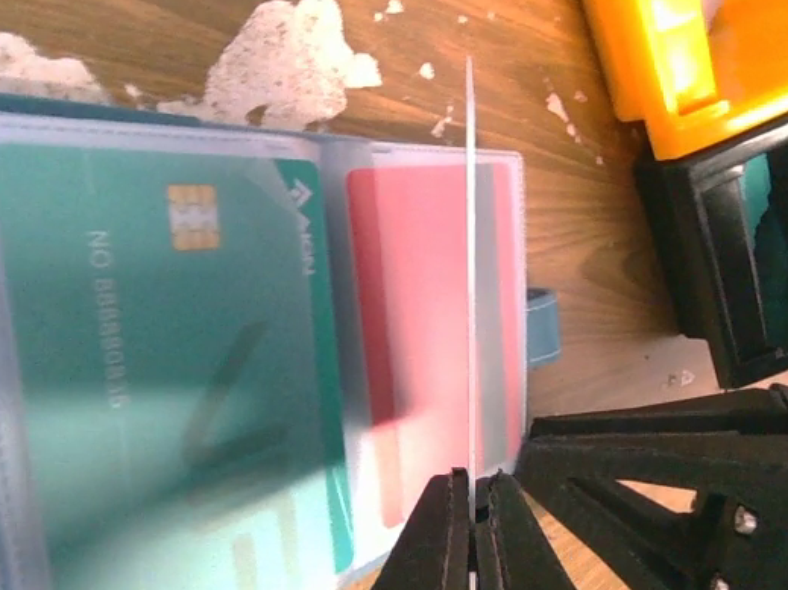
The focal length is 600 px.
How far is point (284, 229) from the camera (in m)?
0.114
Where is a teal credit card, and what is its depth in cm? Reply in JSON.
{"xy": [166, 273], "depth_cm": 9.7}
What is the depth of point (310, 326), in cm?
11.9
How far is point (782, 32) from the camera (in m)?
0.255
